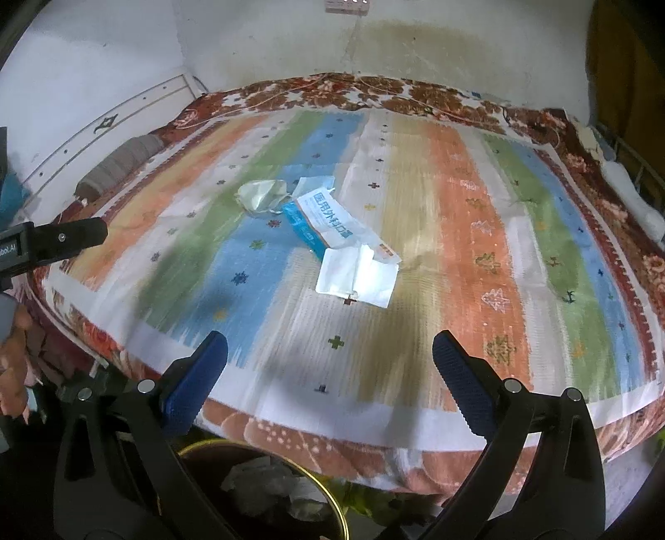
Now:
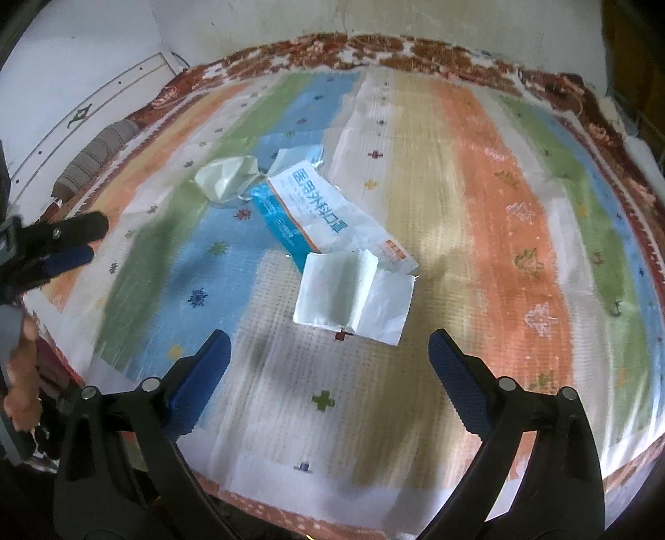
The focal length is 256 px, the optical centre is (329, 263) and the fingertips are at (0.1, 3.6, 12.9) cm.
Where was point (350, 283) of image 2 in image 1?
[354, 268]
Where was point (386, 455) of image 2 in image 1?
[381, 379]
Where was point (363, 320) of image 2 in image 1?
[363, 291]
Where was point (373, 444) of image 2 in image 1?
[371, 371]
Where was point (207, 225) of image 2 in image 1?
[245, 228]
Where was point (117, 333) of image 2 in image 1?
[163, 304]
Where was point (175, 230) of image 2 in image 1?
[216, 230]
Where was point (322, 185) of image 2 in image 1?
[335, 206]
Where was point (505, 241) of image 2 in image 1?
[468, 247]
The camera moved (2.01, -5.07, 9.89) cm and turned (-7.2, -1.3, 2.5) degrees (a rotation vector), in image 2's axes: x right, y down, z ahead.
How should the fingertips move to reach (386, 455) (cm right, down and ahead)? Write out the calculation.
Match in image 1: (381, 379)
Lens distortion: too large to triangulate
Estimated depth ≈ 13.4 cm
Right of the camera ≈ 3.9 cm
Down from the camera ≈ 13.1 cm
From the fingertips = (right, down, depth) − fingertips = (3.9, 13.1, 13.4) − (0.1, 3.6, 12.9) = (3.8, 9.5, 0.5) cm
Between the fingers? no
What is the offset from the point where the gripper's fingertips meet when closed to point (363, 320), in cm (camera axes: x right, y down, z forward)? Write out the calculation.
Match in image 1: (363, 291)
Lens distortion: small
With the camera's turn undone = (363, 291) rotated by (7.2, 1.3, -2.5) degrees = (369, 257)
Disparity in y = 257 − 320 = -63 px
Pixels from centre = 257 − 263 = -6 px
Depth = (focal length × move down − pixels from centre × move ahead) / disparity = (256 × (-5.07) − (-6) × 9.89) / (-63) = (-1297.92 − (-59.34)) / (-63) = -1238.58 / (-63) = 19.7 cm
Right of the camera = (x − centre x) × depth / focal length = (363 − 329) × 19.7 / 256 = 2.6 cm
Down from the camera = (y − centre y) × depth / focal length = (320 − 263) × 19.7 / 256 = 4.4 cm
From the fingertips = (right, down, depth) − fingertips = (2.6, 4.4, 19.7) − (0.1, 3.6, 12.9) = (2.5, 0.8, 6.8) cm
Between the fingers? no
